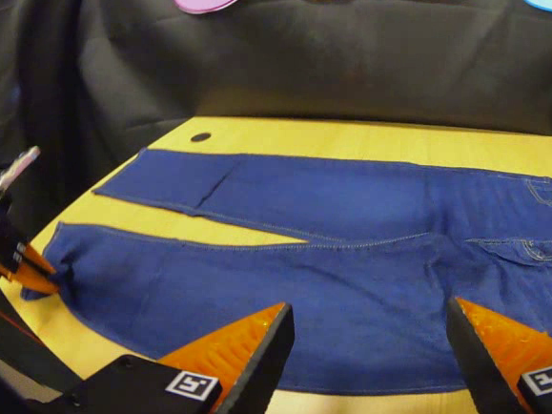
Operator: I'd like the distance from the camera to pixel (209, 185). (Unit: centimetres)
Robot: roughly 54.5 cm
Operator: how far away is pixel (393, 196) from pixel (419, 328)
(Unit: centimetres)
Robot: roughly 24.7 cm
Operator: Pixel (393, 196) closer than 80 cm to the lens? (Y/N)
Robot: Y
